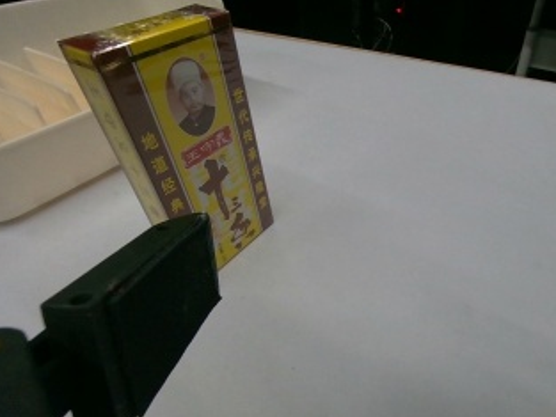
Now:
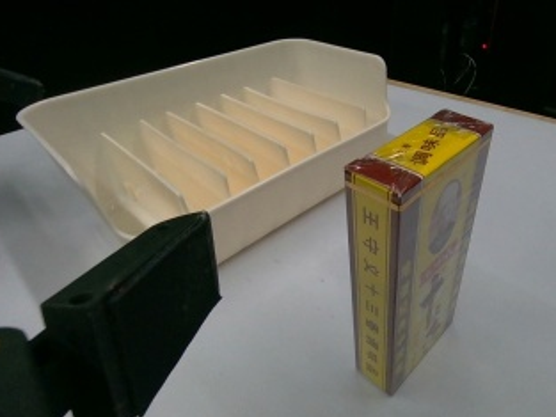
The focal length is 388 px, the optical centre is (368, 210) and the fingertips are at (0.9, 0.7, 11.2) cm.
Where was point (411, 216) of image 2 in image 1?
[127, 82]
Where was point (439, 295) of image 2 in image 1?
[230, 185]
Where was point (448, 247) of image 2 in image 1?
[217, 133]
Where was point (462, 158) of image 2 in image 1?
[189, 38]
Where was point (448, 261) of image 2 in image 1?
[225, 150]
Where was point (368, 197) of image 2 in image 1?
[82, 68]
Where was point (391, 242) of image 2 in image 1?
[115, 108]
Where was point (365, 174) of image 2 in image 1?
[73, 45]
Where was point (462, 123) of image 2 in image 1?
[196, 11]
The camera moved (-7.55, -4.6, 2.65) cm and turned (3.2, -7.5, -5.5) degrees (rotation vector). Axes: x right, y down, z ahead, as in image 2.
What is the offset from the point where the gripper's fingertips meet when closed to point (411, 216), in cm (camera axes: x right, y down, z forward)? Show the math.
Match in image 1: (127, 82)
Lens distortion: small
With the camera's turn undone = (127, 82) rotated by (-3.2, 7.5, 5.5) degrees = (207, 95)
Disparity in x = 207 − 411 = -204 px
Pixels from centre = 207 − 368 = -161 px
Depth = (focal length × move right − pixels from centre × move ahead) / disparity = (388 × (-7.55) − (-161) × 2.65) / (-204) = (-2929.4 − (-426.65)) / (-204) = -2502.75 / (-204) = 12.3 cm
Right of the camera = (x − centre x) × depth / focal length = (411 − 368) × 12.3 / 388 = 1.4 cm
Down from the camera = (y − centre y) × depth / focal length = (216 − 210) × 12.3 / 388 = 0.2 cm
From the fingertips = (right, down, depth) − fingertips = (1.4, 0.2, 12.3) − (0.9, 0.7, 11.2) = (0.5, -0.5, 1.1) cm
Between the fingers? maybe
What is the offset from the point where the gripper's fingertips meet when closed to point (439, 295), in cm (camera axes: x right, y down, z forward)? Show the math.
Match in image 1: (230, 185)
Lens distortion: small
With the camera's turn undone = (230, 185) rotated by (-3.2, 7.5, 5.5) degrees = (287, 197)
Disparity in x = 287 − 439 = -152 px
Pixels from centre = 287 − 368 = -81 px
Depth = (focal length × move right − pixels from centre × move ahead) / disparity = (388 × (-7.55) − (-81) × 2.65) / (-152) = (-2929.4 − (-214.65)) / (-152) = -2714.75 / (-152) = 17.9 cm
Right of the camera = (x − centre x) × depth / focal length = (439 − 368) × 17.9 / 388 = 3.3 cm
Down from the camera = (y − centre y) × depth / focal length = (295 − 210) × 17.9 / 388 = 3.9 cm
From the fingertips = (right, down, depth) − fingertips = (3.3, 3.9, 17.9) − (0.9, 0.7, 11.2) = (2.4, 3.2, 6.7) cm
Between the fingers? no
